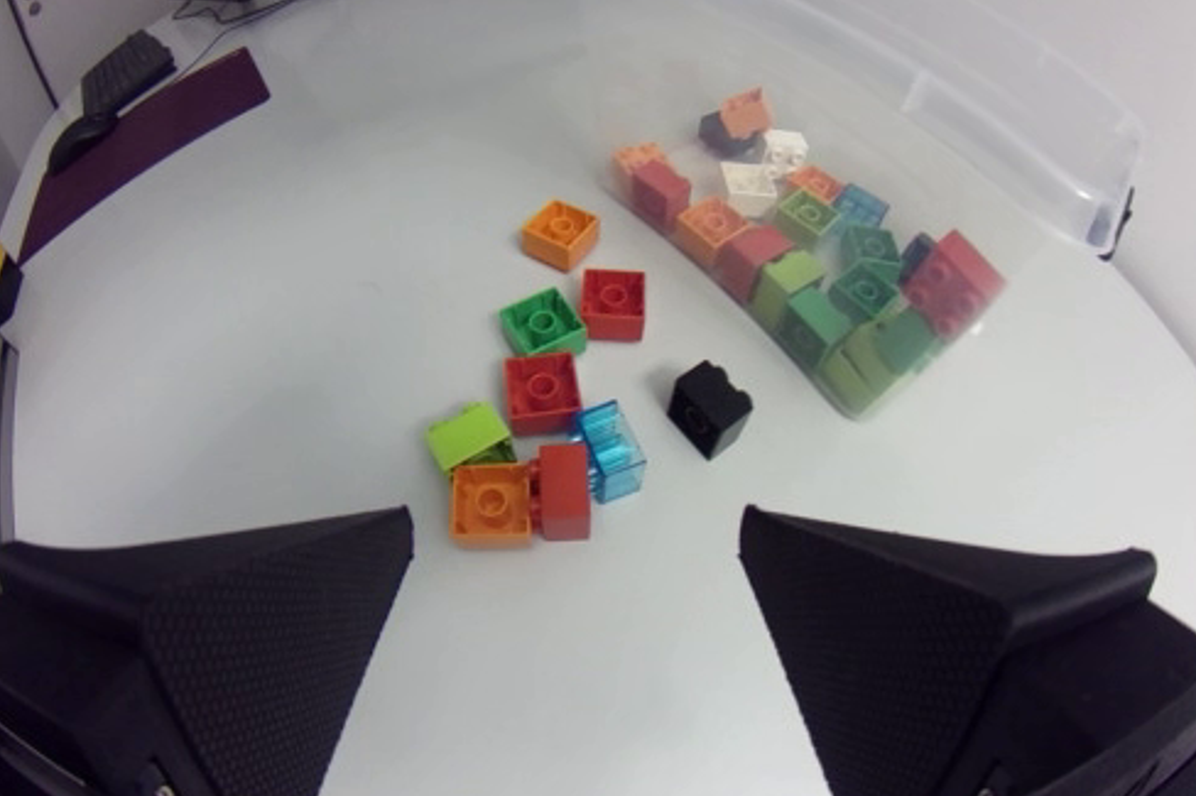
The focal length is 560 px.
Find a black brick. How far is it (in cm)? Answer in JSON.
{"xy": [709, 402], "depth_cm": 23.2}
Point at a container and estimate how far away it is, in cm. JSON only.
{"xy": [1015, 118], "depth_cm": 21.0}
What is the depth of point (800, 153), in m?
0.195
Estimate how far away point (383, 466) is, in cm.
24.9
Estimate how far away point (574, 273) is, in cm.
31.3
